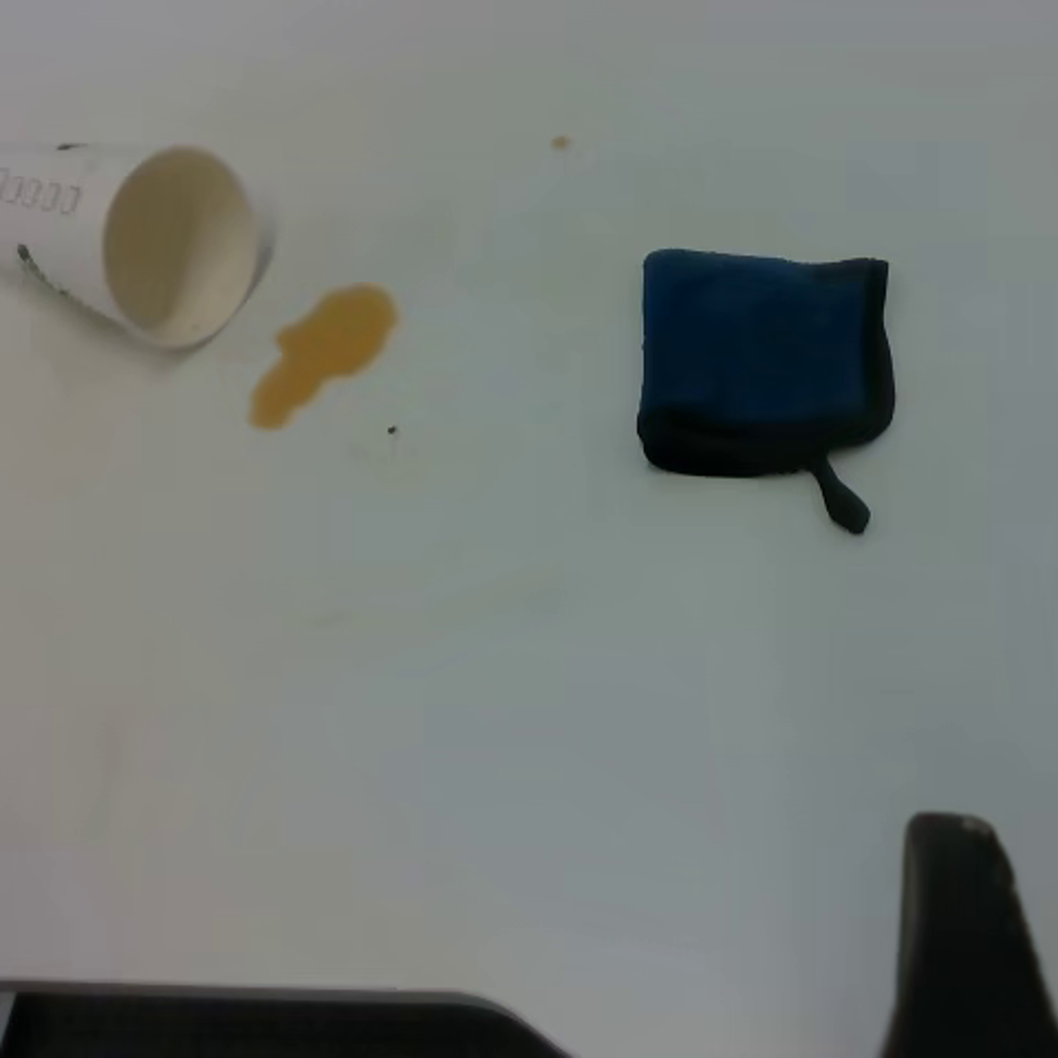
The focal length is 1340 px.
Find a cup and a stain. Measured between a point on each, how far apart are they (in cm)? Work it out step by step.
Cup: at (144, 232), depth ≈ 58.8 cm
Stain: at (340, 336), depth ≈ 62.6 cm
Gap in the image plane ≈ 8.4 cm
Depth gap = 62.6 − 58.8 = 3.8 cm
Straight-line distance = √(gap in the image plane² + depth gap²) = √(8.4² + 3.8²) = 9.2 cm
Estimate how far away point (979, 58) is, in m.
0.709
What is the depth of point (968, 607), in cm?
53.4
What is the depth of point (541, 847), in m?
0.489
